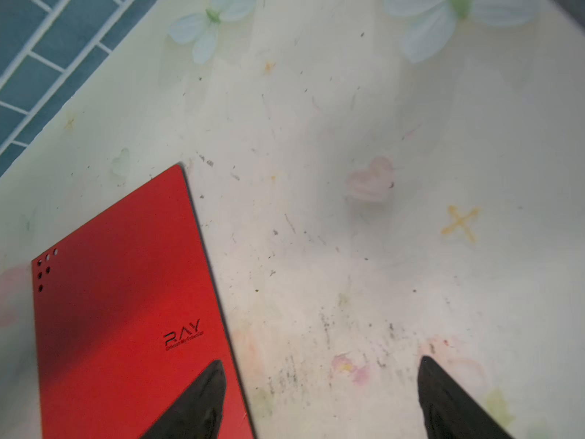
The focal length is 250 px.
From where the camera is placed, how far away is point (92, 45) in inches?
14.80

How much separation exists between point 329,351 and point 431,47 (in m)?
0.23

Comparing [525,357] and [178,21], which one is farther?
[178,21]

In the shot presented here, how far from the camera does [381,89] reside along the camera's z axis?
190 millimetres

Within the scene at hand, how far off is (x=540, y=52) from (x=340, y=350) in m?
0.23

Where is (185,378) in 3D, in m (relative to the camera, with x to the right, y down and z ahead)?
(-0.096, 0.136, 0.230)

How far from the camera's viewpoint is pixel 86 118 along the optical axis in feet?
1.20

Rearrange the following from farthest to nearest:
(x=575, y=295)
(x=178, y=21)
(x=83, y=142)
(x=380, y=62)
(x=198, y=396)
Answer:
(x=83, y=142)
(x=178, y=21)
(x=380, y=62)
(x=575, y=295)
(x=198, y=396)

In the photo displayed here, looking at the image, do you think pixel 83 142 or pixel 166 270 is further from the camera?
pixel 83 142

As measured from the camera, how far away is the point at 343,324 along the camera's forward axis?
17.6 centimetres

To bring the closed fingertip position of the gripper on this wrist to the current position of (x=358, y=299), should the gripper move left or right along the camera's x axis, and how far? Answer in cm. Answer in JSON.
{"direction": "right", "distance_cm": 4.0}

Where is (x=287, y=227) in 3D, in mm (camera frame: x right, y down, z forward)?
(-3, 7, 209)

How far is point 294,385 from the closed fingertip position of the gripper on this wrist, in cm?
11.5

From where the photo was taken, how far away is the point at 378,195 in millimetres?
178

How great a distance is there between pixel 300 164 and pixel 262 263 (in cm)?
8.6

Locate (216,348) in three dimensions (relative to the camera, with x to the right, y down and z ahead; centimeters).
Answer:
(-6.5, 10.7, 22.0)

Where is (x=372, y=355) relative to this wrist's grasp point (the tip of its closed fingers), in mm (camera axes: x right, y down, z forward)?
(48, 36, 73)

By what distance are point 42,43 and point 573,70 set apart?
549 mm

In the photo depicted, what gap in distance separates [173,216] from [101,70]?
0.25 m

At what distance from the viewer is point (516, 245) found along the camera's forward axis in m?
0.14

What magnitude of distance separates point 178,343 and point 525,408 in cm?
26.6

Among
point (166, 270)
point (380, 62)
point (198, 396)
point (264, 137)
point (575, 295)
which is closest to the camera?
point (198, 396)

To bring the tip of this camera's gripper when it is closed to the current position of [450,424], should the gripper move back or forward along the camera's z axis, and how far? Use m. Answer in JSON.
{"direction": "back", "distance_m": 0.030}

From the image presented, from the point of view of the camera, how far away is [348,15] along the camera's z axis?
0.21 m

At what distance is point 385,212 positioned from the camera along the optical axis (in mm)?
175

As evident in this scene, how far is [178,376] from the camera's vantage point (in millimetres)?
233
